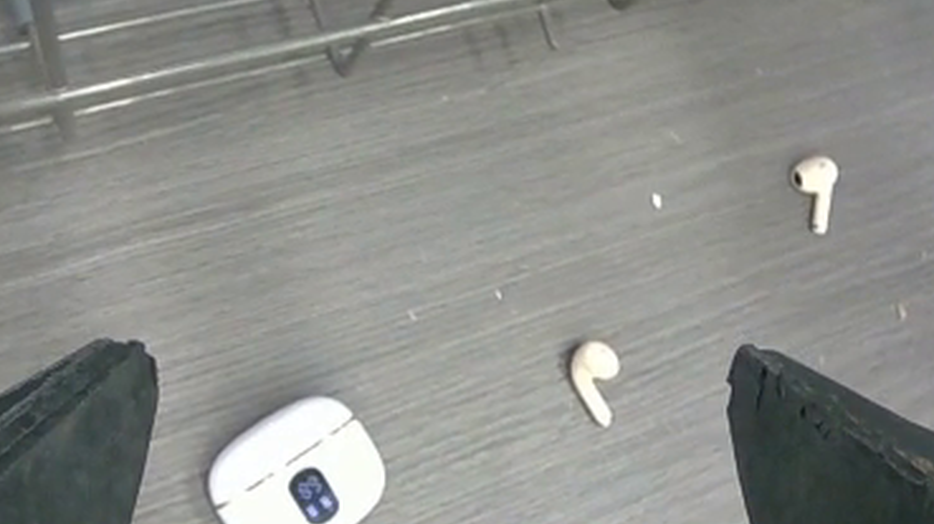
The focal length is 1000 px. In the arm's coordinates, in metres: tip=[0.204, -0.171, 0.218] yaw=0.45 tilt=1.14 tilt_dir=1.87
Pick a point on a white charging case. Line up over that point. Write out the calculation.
White charging case: pixel (299, 477)
Going straight down, the gripper lands at: (274, 432)
Gap right in the image ≈ 0.009 m
Gap up in the image ≈ -0.014 m
Image right, in the arm's axes = (cos(yaw), sin(yaw)) = (cos(0.45), sin(0.45)) = (0.900, 0.435)
Image up, in the arm's axes = (-sin(yaw), cos(yaw)) = (-0.435, 0.900)
Move = gap right × image right + gap up × image up = 0.009 × (0.900, 0.435) + (-0.014) × (-0.435, 0.900) = (0.014, -0.009) m
Goal = tip + move = (0.204, -0.171) + (0.014, -0.009) = (0.218, -0.180) m
Length of the move = √(0.014² + (-0.009)²) = 0.017 m
Already lined up (within 0.02 m)? 0.017 < 0.02, so yes
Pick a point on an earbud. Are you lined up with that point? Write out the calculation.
Earbud: pixel (593, 363)
Going straight down, the gripper lands at: (274, 432)
Gap right in the image ≈ 0.117 m
Gap up in the image ≈ 0.027 m
Image right, in the arm's axes = (cos(yaw), sin(yaw)) = (cos(0.45), sin(0.45)) = (0.900, 0.435)
Image up, in the arm's axes = (-sin(yaw), cos(yaw)) = (-0.435, 0.900)
Move = gap right × image right + gap up × image up = 0.117 × (0.900, 0.435) + 0.027 × (-0.435, 0.900) = (0.094, 0.075) m
Goal = tip + move = (0.204, -0.171) + (0.094, 0.075) = (0.298, -0.096) m
Length of the move = √(0.094² + 0.075²) = 0.120 m
Lined up (within 0.02 m)? 0.120 ≥ 0.02, so no
